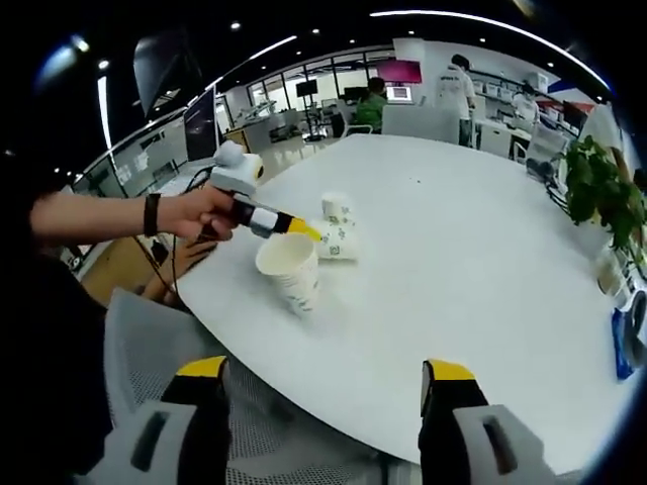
the upright cup at 290,271 depth (from camera) - 231 millimeters
pixel 464,301 range from camera - 264 millimeters
depth order pixel 163,155 vs pixel 469,127 - farther - Pixel 163,155
pixel 151,200 or pixel 174,105 farther away - Pixel 174,105
